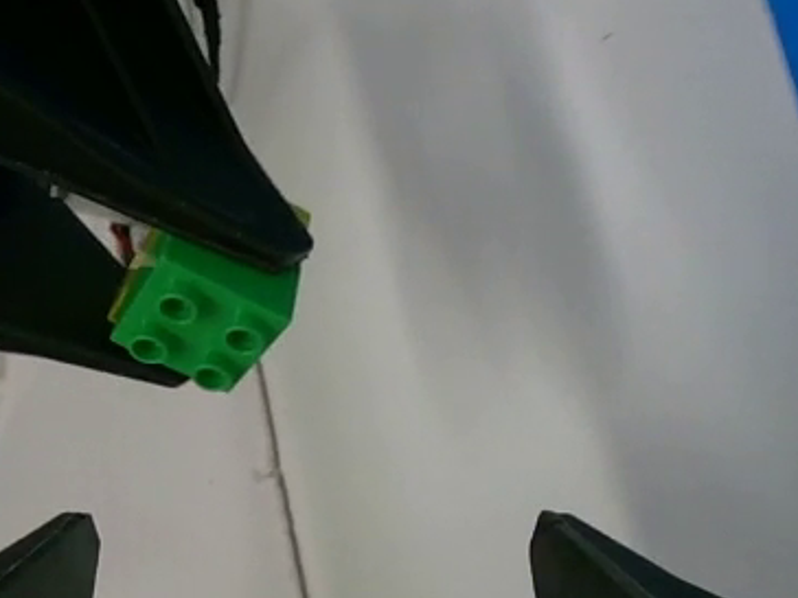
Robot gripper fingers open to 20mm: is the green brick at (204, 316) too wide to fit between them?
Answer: Yes
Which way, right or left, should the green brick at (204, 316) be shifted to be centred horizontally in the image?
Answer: right
